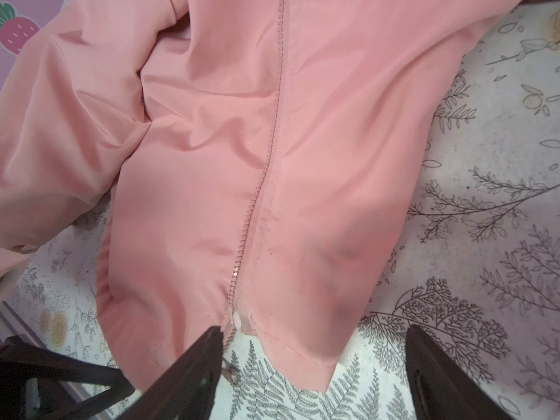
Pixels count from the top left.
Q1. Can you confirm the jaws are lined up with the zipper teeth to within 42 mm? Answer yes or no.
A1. No.

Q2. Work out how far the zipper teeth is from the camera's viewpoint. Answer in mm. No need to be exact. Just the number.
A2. 180

